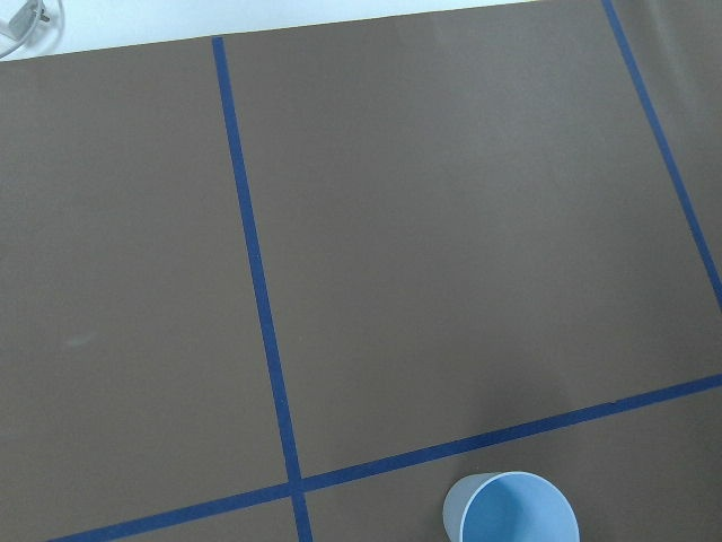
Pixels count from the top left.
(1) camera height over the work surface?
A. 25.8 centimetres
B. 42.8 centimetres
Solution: B
